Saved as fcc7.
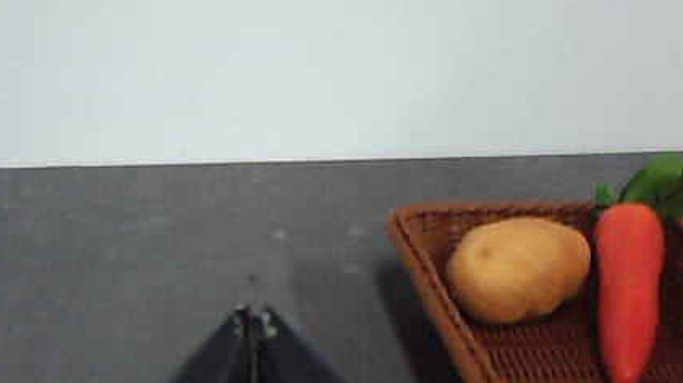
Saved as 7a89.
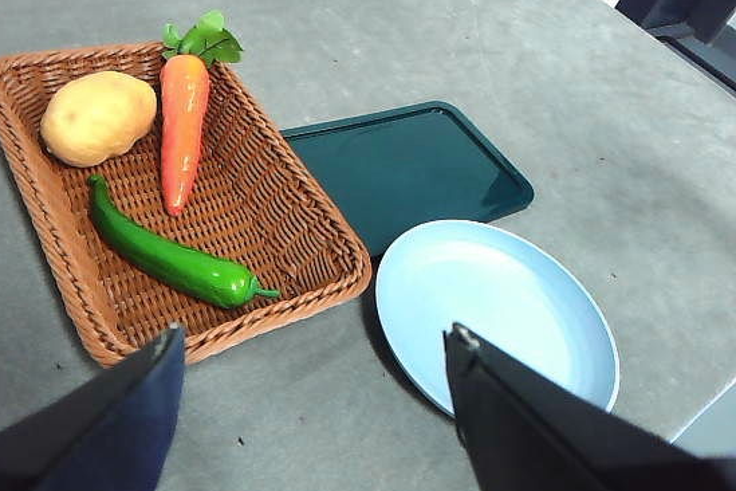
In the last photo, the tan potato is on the left.
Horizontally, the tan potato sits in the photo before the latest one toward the right.
